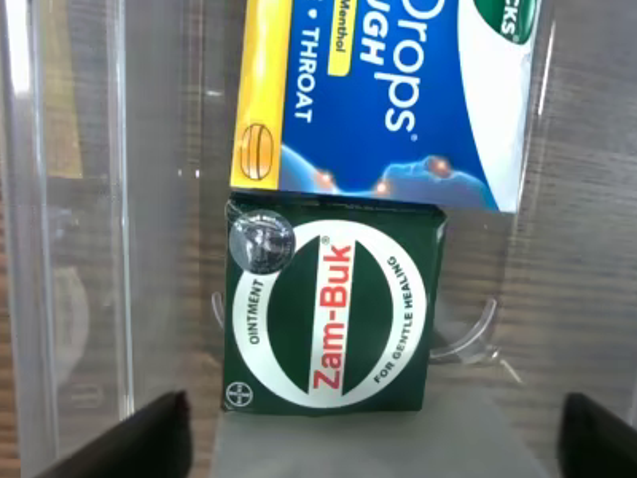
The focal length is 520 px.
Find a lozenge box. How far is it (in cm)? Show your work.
Position in the image: (394, 29)
Edge pixels: (245, 55), (528, 80)
Size in the image = √((528 - 245)² + (80 - 55)²) = 284 px
Actual size ≈ 7.4 cm
Distance = focal length × actual size / size in the image = 520 × 7.4 / 284 = 13.5 cm
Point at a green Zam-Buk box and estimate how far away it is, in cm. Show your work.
Position in the image: (333, 268)
Edge pixels: (330, 414), (335, 200)
Size in the image = √((335 - 330)² + (414 - 200)²) = 214 px
Actual size ≈ 6.3 cm
Distance = focal length × actual size / size in the image = 520 × 6.3 / 214 = 15.3 cm
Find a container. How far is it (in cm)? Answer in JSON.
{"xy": [634, 293], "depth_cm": 20.3}
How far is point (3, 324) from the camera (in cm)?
16.0
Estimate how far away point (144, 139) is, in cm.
15.7
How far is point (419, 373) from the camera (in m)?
0.157
